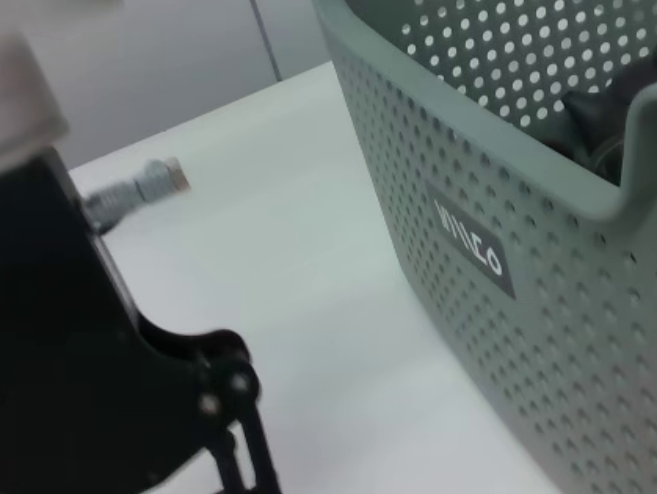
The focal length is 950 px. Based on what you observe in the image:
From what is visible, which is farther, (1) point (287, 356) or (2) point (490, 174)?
(1) point (287, 356)

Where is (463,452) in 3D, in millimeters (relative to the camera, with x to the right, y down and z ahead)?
(52, 79, 365)

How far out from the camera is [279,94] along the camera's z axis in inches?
27.27

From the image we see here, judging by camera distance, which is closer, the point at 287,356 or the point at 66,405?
the point at 66,405

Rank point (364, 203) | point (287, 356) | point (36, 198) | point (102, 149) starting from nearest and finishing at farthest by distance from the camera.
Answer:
point (36, 198), point (287, 356), point (364, 203), point (102, 149)

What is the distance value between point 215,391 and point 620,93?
0.910 feet

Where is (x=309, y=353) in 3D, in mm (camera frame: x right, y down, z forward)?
(-9, 49, 440)

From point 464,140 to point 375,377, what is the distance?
0.639ft

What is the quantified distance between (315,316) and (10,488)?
0.741 ft

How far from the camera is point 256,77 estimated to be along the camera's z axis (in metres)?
0.799

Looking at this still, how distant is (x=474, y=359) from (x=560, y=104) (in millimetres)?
183

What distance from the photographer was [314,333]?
1.481 feet

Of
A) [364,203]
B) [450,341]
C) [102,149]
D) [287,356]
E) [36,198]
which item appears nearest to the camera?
[36,198]

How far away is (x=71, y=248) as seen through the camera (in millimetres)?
228

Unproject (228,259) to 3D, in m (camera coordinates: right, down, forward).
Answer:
(-0.055, 0.007, 0.527)

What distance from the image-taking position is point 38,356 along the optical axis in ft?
0.779

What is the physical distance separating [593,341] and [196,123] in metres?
0.495

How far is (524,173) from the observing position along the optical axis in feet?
0.695

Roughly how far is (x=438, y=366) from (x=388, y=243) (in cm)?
10.2

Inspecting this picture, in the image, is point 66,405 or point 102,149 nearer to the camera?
point 66,405

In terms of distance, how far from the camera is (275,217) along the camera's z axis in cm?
54.9

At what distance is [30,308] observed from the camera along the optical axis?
232mm

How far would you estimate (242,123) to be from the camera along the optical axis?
67.0cm
